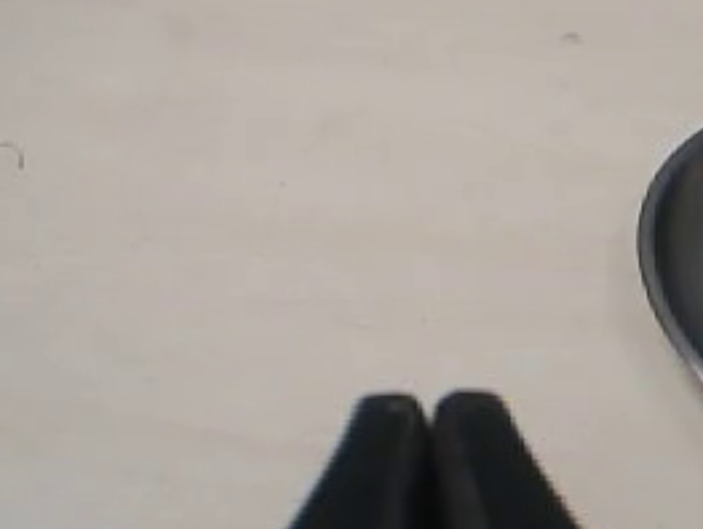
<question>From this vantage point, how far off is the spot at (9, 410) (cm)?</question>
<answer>36.3</answer>
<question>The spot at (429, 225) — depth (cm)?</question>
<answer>41.9</answer>
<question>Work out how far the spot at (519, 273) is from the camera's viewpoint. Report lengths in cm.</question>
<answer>40.1</answer>
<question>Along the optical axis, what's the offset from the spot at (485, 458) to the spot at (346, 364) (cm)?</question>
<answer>27.0</answer>
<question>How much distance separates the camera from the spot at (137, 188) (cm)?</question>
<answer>43.6</answer>
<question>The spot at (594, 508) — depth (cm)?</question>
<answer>33.5</answer>
